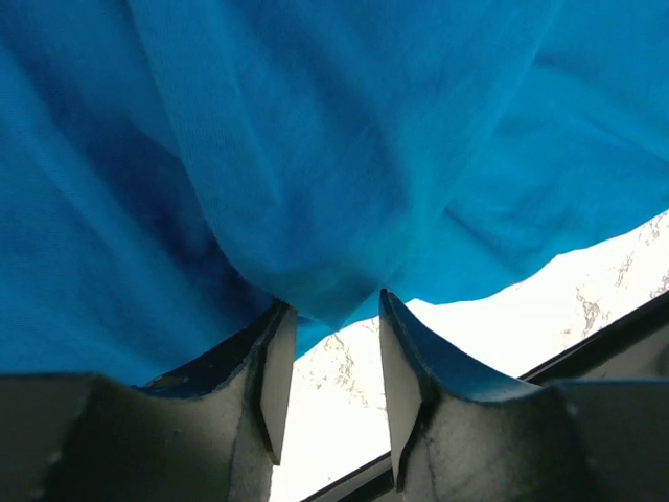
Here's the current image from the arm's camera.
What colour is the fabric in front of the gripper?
The fabric is blue.
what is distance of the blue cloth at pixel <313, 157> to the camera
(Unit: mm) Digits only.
129
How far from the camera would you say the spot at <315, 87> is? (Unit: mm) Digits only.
123
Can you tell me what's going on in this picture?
A two-fingered gripper is reaching toward a rumpled piece of fabric draped over a pale, speckled surface.
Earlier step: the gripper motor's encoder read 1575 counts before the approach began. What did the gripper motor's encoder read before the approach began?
1575 counts
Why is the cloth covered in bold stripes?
The cloth isn't striped; it's plain, with only folds and shadows showing.
